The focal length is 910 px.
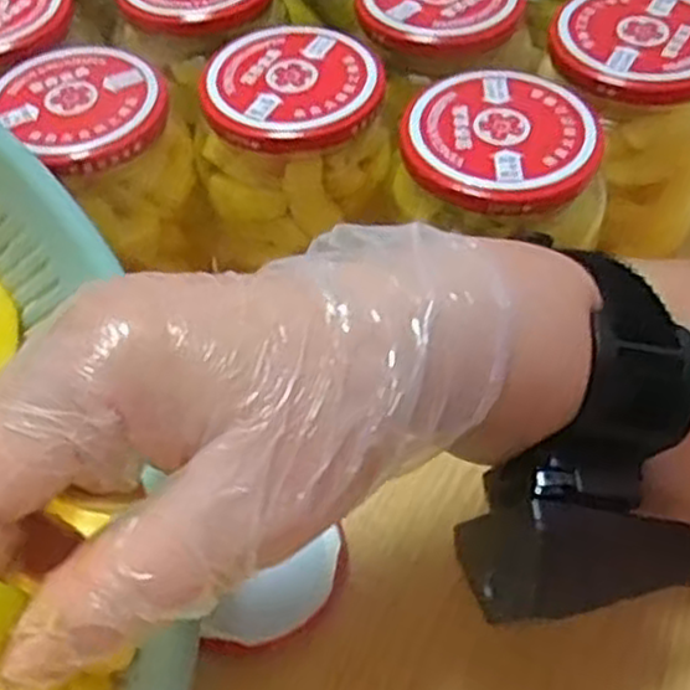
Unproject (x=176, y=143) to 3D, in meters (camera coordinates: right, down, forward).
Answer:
(-0.068, -0.082, 0.364)

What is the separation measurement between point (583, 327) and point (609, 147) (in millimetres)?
146

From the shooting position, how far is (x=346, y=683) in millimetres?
333

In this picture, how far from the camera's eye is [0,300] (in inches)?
12.39

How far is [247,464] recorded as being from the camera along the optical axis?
7.42 inches

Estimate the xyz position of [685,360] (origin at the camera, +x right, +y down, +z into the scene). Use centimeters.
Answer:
(9.3, 0.4, 25.3)

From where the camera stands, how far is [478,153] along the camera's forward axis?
31.5cm

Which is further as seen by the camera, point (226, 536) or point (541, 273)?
point (541, 273)

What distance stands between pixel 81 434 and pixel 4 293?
0.154 metres

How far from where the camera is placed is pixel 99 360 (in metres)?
0.182

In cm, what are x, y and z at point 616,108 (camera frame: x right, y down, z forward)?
(10.4, -9.1, 34.5)

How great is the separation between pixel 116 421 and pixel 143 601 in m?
0.037

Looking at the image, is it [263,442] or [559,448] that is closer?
[263,442]

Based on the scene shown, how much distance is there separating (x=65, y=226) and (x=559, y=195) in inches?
6.54

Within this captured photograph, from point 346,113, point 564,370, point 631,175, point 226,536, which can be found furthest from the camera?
point 631,175

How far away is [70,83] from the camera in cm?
34.7

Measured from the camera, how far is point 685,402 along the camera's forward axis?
0.831 feet

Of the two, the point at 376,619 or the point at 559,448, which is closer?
the point at 559,448

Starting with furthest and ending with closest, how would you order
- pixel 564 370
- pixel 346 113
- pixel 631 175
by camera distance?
pixel 631 175 > pixel 346 113 > pixel 564 370

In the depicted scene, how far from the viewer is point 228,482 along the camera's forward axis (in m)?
0.187

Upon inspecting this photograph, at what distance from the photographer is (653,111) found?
344 millimetres

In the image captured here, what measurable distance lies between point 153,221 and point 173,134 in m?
0.036

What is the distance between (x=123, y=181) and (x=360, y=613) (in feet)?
0.610
